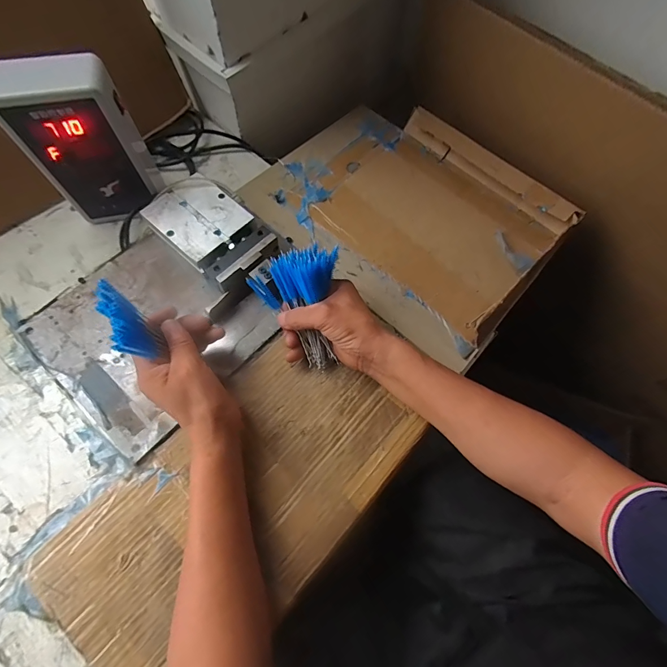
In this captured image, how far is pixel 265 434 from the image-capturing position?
1.345 feet

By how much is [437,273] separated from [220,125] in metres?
0.44

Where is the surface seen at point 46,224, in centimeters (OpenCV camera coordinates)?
(-40.4, -15.3, 52.1)

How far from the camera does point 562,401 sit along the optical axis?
0.82 metres

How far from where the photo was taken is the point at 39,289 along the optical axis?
480 millimetres

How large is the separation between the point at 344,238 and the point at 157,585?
1.501 ft

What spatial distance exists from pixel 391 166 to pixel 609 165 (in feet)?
1.08

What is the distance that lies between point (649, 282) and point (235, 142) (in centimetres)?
72.8

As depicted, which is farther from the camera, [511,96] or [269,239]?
[511,96]

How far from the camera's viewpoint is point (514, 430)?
35.4 centimetres

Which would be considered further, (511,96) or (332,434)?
(511,96)

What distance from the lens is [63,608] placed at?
0.34m

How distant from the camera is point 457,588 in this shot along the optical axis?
0.42 m

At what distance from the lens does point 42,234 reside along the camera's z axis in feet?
1.68

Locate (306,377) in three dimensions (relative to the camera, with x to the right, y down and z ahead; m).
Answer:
(-0.032, 0.055, 0.441)

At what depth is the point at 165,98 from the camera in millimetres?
560

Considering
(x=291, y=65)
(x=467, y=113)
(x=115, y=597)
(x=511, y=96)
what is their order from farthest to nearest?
1. (x=291, y=65)
2. (x=467, y=113)
3. (x=511, y=96)
4. (x=115, y=597)

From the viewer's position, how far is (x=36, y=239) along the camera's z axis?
1.671 ft

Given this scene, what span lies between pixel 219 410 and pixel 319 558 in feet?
0.61

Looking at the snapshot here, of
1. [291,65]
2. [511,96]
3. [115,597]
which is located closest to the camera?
[115,597]

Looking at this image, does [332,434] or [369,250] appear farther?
[369,250]

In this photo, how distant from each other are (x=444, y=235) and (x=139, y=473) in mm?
492

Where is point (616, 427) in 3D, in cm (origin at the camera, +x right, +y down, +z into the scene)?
(63.7, 21.1, 79.5)
